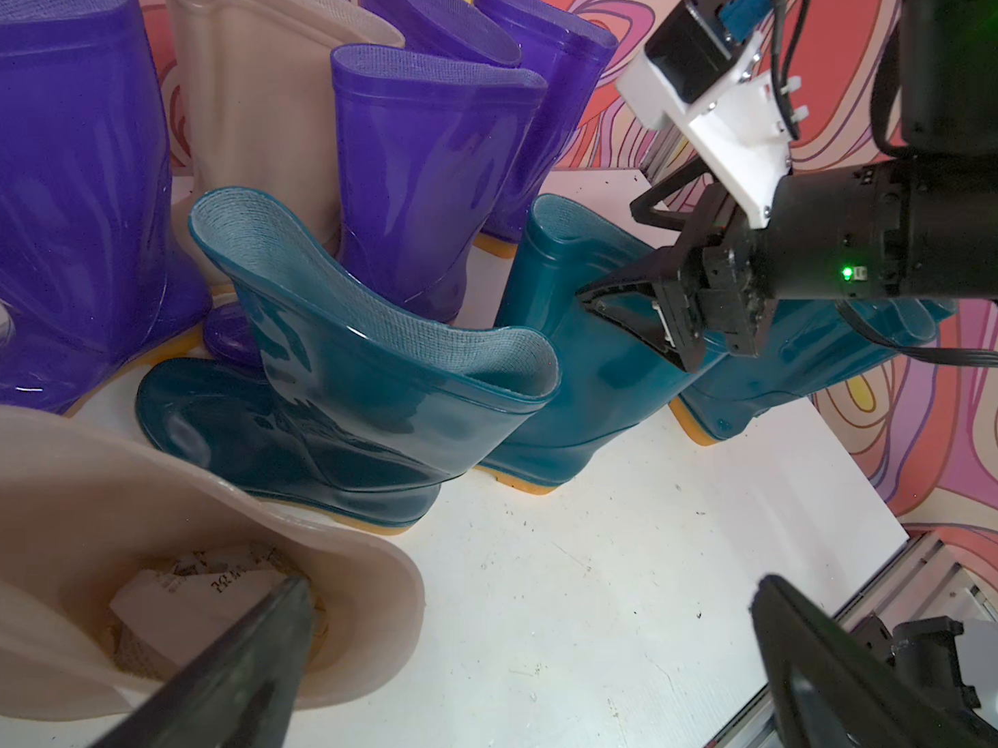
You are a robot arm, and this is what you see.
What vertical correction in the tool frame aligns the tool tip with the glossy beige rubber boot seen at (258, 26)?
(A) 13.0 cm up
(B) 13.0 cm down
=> A
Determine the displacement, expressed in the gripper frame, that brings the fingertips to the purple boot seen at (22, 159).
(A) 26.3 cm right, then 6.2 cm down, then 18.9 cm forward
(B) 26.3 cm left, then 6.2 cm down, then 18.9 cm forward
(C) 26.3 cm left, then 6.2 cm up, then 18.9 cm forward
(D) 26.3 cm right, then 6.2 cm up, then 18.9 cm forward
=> C
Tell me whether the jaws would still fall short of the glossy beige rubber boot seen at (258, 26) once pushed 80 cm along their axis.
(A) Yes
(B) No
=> B
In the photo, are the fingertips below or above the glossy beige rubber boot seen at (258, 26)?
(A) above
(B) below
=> B
